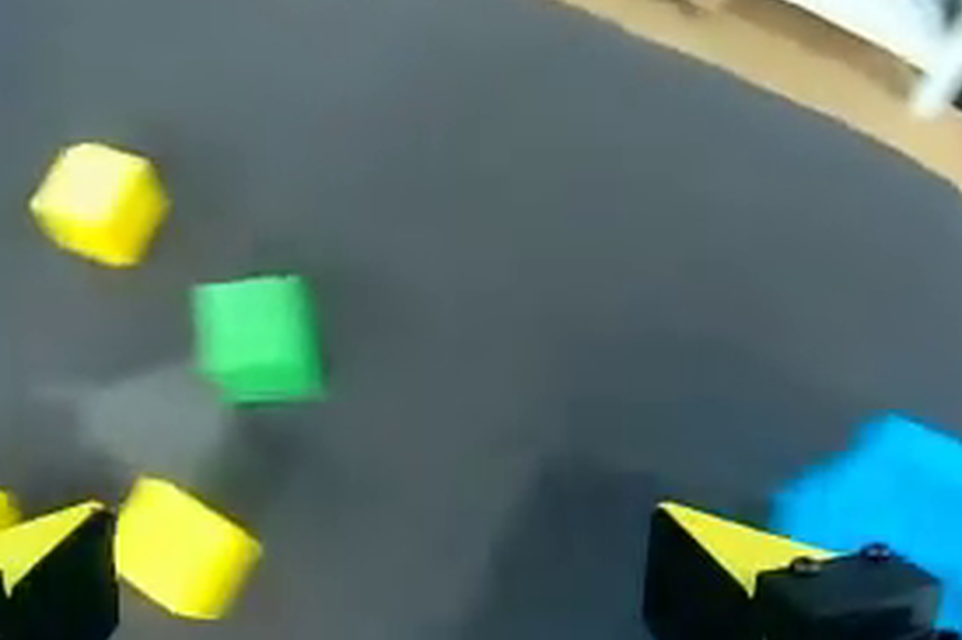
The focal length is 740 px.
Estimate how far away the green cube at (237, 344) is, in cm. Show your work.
Actual size ~ 3.5 cm
Edge pixels: (197, 349), (311, 335)
Apparent size = sqrt((311 - 197)**2 + (349 - 335)**2) = 115 px
Distance = focal length * actual size / apparent size = 740 * 3.5 / 115 = 22.5 cm
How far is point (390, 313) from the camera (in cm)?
25.4
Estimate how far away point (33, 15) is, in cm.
33.5
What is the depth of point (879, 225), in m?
0.273
